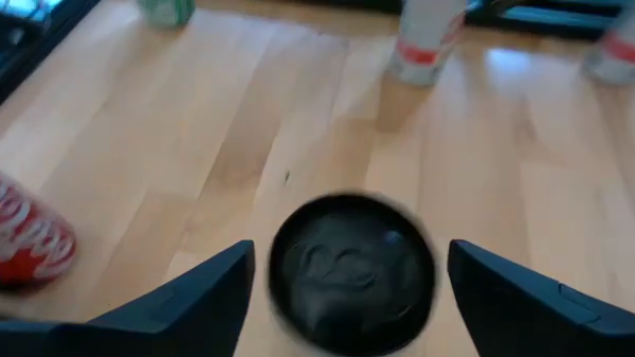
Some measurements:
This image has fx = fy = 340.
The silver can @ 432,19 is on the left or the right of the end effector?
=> right
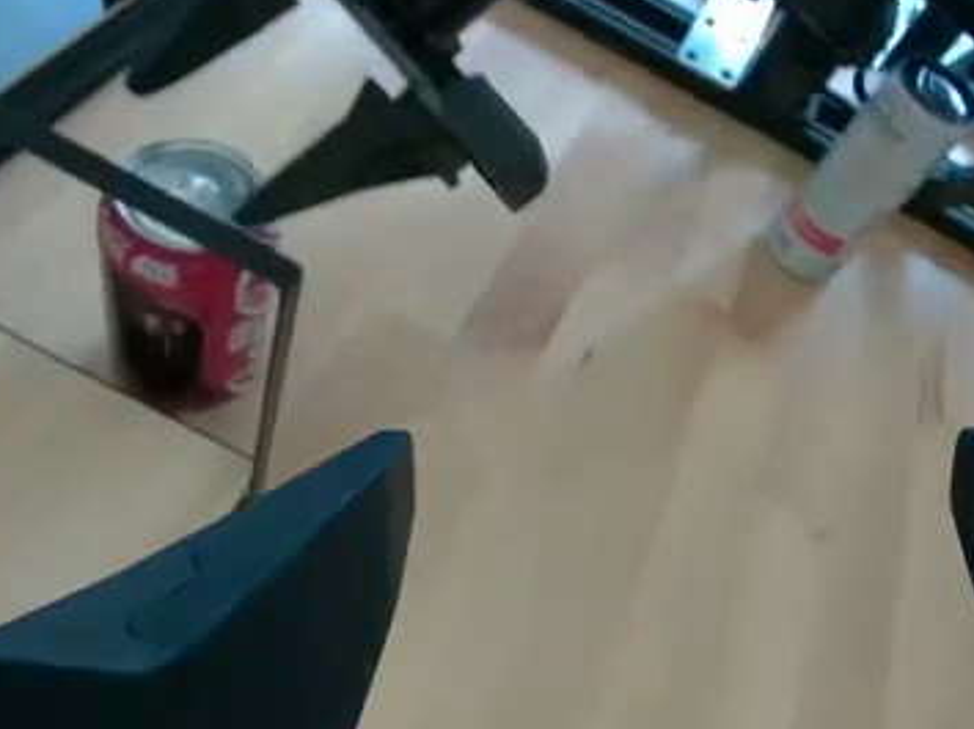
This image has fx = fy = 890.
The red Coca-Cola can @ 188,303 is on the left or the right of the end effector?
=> left
